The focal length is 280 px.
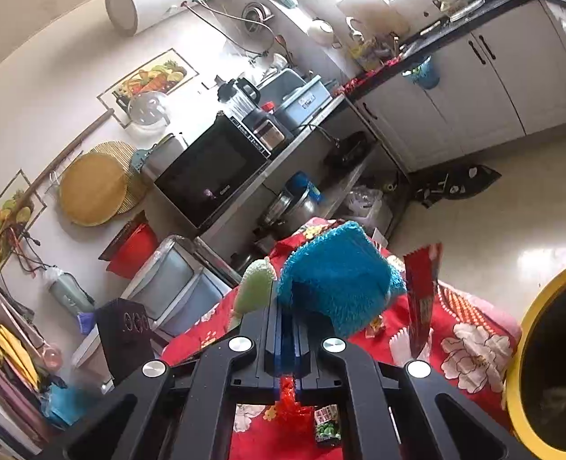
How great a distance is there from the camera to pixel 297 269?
0.352 feet

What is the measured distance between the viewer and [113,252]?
948 millimetres

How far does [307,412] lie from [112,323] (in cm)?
27.0

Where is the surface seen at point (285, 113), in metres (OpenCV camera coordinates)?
(0.014, -0.599, 1.328)

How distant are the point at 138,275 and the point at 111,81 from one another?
3.834 ft

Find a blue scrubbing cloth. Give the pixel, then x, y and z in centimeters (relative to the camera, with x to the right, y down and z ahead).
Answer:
[339, 275], at (2.3, 1.8, 10.7)

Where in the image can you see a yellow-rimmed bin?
(525, 345)

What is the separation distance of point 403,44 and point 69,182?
2.015m

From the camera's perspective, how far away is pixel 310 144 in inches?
69.84

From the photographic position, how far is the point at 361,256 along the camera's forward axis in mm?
107

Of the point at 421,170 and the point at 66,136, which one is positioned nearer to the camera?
the point at 66,136

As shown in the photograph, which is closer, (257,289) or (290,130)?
(257,289)

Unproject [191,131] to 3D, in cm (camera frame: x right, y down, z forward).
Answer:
(-51.4, -54.9, 141.8)

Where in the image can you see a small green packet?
(327, 425)

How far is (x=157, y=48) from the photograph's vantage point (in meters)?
1.345

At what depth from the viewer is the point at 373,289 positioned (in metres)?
0.107

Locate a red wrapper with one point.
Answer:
[422, 300]

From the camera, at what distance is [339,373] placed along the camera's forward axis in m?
0.072

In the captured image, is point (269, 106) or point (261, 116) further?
point (269, 106)

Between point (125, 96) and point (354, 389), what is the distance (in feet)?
5.609

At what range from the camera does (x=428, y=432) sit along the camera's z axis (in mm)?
44
